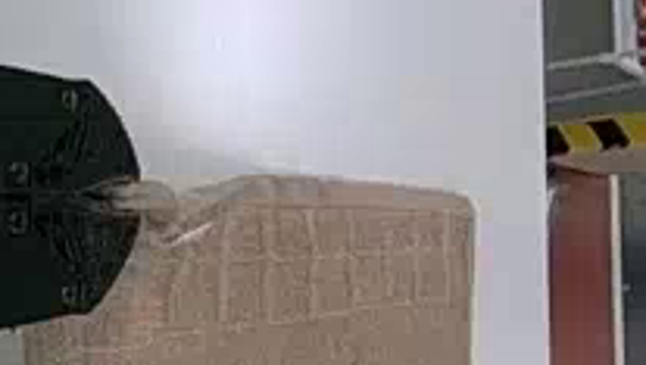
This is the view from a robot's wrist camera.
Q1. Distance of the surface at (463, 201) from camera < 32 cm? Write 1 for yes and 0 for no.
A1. 0

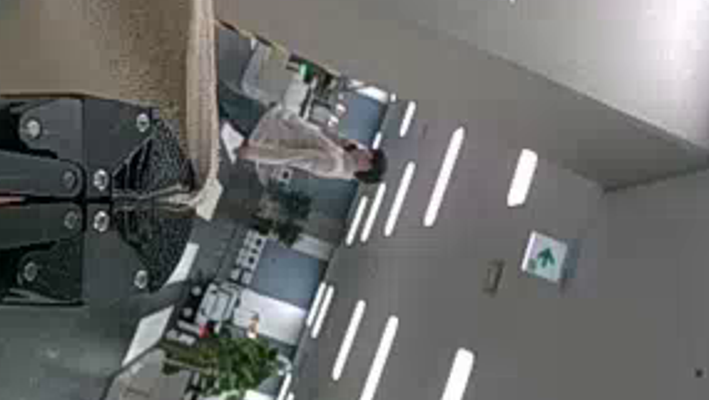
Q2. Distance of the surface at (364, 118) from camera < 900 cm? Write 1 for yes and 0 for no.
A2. 0

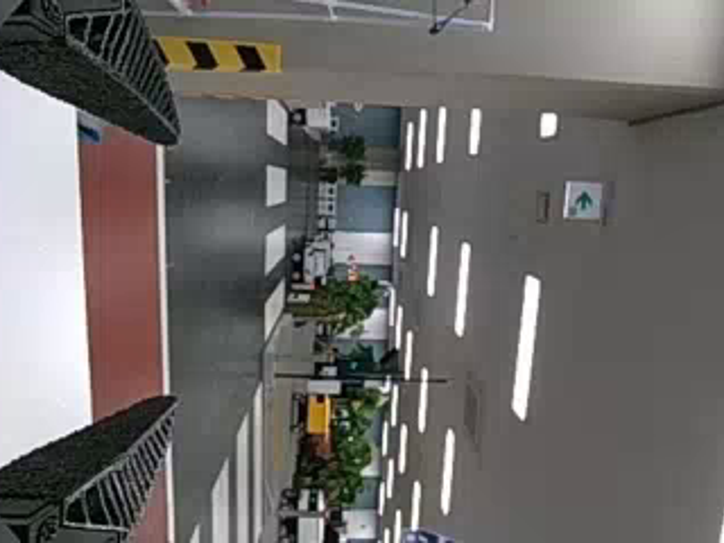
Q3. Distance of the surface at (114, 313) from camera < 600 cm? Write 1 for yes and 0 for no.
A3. 1

